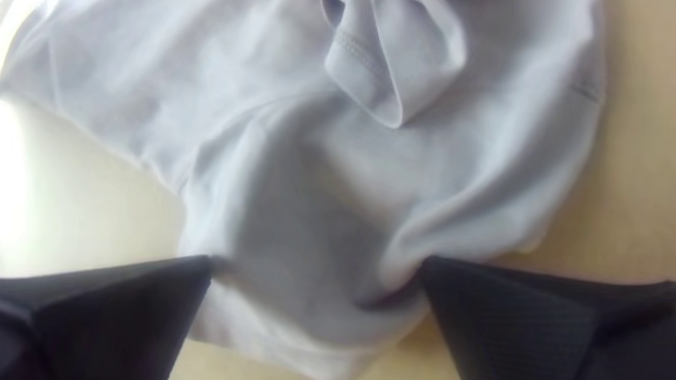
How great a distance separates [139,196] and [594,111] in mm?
245

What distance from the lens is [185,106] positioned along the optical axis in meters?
0.170

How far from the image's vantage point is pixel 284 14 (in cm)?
16.1

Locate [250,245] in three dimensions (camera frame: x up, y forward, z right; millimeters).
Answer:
(-18, 107, -27)

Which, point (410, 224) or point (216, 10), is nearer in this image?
point (410, 224)

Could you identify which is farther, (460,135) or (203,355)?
(203,355)

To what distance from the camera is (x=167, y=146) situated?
17.1cm

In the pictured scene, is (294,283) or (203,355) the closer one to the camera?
(294,283)

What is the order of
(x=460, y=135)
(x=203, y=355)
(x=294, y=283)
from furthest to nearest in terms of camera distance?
(x=203, y=355), (x=460, y=135), (x=294, y=283)

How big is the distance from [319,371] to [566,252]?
0.111 m

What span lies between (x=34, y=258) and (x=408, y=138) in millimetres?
305

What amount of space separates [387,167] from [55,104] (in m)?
0.246

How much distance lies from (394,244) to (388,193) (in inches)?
0.69

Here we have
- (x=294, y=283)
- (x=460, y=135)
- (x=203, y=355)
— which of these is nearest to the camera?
(x=294, y=283)

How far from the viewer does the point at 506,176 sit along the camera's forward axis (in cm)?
11.7

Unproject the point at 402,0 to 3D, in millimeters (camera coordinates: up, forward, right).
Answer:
(74, 121, 26)

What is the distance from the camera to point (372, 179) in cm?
11.9

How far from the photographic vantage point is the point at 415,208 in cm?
11.5

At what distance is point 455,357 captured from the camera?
0.295ft

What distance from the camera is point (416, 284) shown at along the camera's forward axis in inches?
4.53

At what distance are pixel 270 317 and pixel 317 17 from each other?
0.138 metres

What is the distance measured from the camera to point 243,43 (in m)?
0.166

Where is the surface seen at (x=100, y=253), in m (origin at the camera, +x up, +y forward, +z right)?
(-0.043, 0.185, -0.153)
